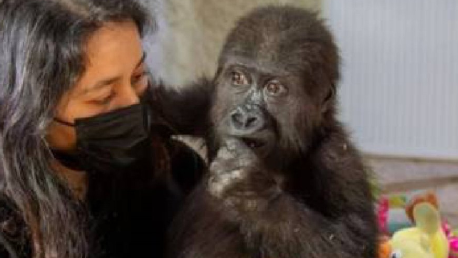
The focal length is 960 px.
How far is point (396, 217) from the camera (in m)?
2.453
